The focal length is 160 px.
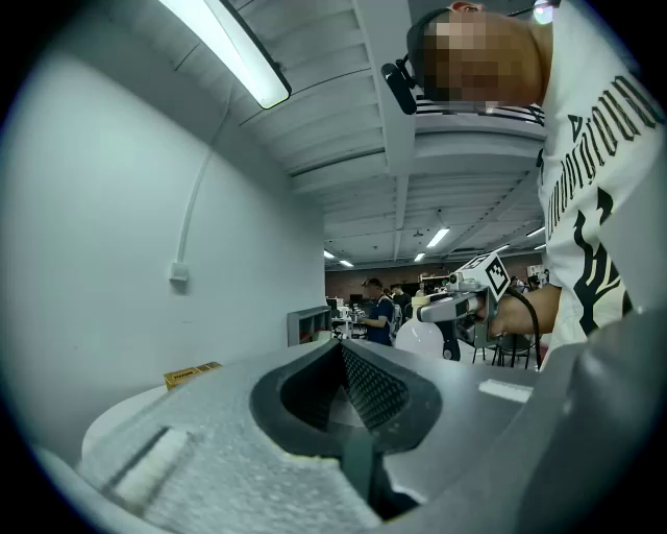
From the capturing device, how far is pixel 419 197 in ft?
7.406

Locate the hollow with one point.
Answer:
(344,392)

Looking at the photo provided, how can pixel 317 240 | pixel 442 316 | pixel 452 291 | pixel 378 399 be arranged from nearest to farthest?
pixel 378 399
pixel 442 316
pixel 452 291
pixel 317 240

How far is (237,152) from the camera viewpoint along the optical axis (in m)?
1.011

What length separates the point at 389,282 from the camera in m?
5.407

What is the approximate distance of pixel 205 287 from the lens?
0.804 meters

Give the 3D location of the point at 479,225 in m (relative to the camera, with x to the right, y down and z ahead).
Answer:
(3.498, -0.960, 2.963)

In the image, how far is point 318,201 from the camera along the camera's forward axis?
96.37 inches

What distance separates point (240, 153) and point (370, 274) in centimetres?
514.2

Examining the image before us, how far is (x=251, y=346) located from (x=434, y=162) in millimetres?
2291

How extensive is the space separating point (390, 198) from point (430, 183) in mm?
658

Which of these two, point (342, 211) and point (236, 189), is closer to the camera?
point (236, 189)

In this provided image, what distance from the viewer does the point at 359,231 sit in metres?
3.655

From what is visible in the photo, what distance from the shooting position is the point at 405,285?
5.215 meters

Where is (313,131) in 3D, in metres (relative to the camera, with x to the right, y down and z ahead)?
(-0.206, -1.238, 1.195)

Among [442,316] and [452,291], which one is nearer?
[442,316]

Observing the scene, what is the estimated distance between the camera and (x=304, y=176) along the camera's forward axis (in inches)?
69.05

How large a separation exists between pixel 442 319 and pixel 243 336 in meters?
1.265
